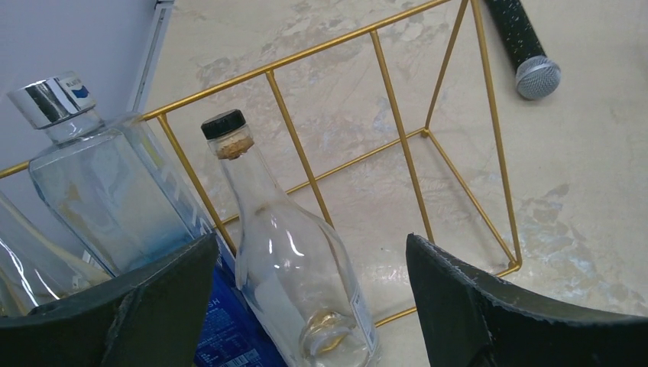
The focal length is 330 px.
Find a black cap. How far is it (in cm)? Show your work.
Position in the image: (228, 121)
Opposite edges: (203, 132), (242, 115)
Apparent size = sqrt((242 - 203)**2 + (132 - 115)**2) = 43 px
Physical size ~ 2.7 cm
Distance = focal length * physical size / apparent size = 330 * 2.7 / 43 = 20.7 cm
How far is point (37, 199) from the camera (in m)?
0.38
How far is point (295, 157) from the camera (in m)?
0.44
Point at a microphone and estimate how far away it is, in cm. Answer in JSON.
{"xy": [539, 70], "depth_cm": 40.9}
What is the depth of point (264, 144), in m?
0.45
